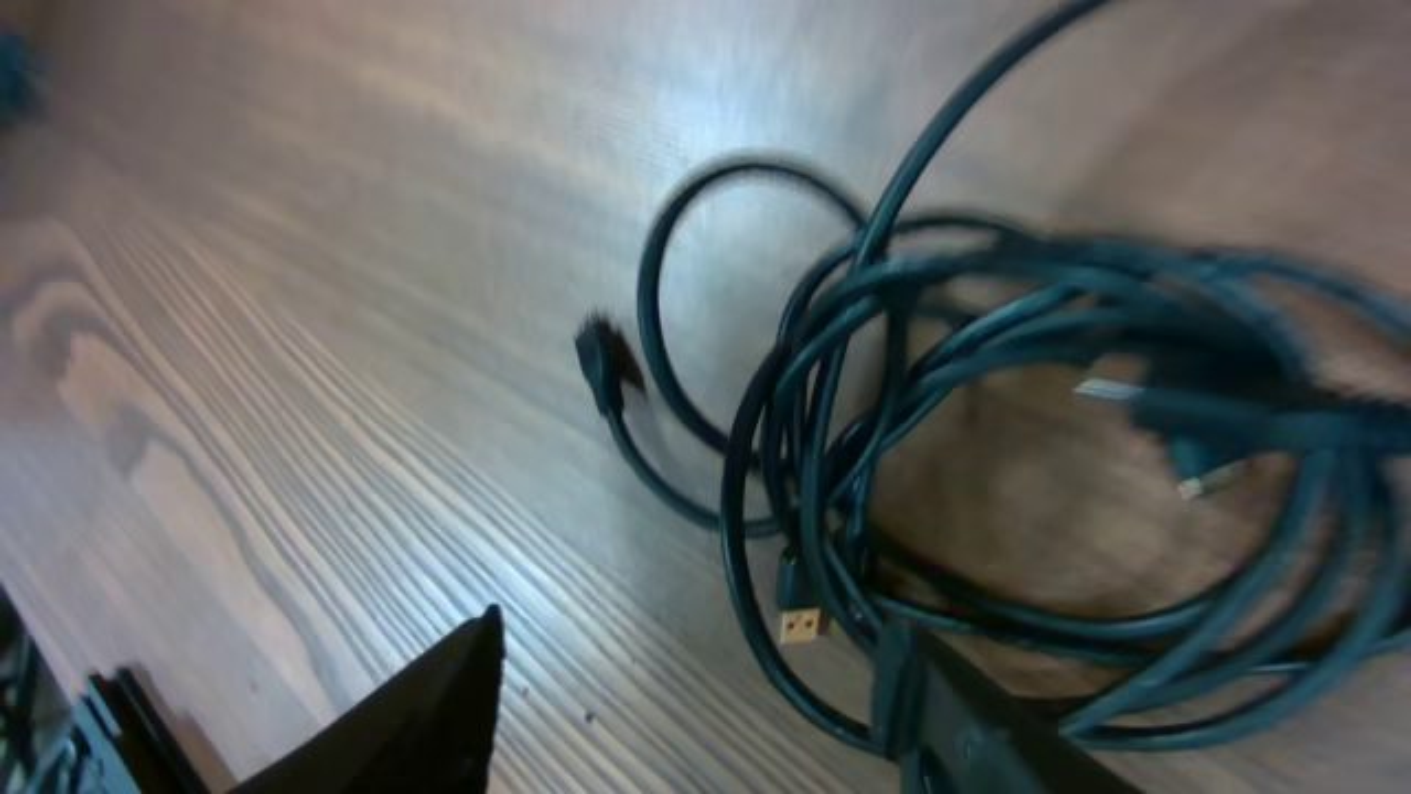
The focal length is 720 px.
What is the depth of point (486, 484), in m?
0.291
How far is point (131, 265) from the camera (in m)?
0.449
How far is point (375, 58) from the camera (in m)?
0.352
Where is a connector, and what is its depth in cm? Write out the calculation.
Pixel: (605, 353)
Opposite edges: (588, 317), (623, 398)
Size in pixels = sqrt((623 - 588)^2 + (398 - 317)^2) = 88 px
Actual size: about 3.4 cm
Depth = focal length * actual size / size in pixels = 720 * 3.4 / 88 = 27.8 cm
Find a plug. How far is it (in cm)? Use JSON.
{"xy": [796, 596], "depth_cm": 21.4}
